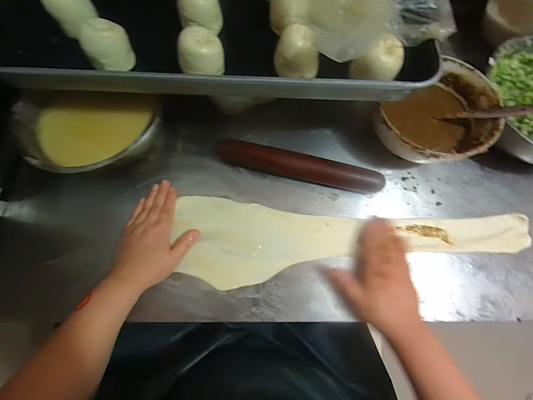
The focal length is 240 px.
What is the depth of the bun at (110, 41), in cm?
31.6
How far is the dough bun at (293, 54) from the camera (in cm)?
31.2
